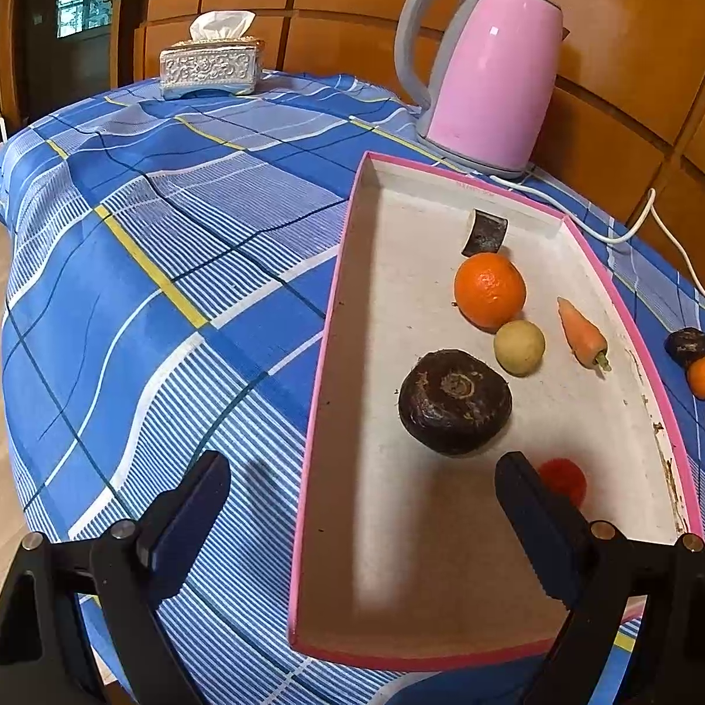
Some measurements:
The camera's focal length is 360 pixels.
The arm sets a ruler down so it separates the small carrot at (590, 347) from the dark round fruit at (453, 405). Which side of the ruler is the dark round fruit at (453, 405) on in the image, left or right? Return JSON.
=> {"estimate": "left"}
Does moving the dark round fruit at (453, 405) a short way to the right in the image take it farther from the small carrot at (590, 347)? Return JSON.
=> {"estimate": "no"}
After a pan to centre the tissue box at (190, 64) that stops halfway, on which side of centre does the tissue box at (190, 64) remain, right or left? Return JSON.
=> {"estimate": "left"}
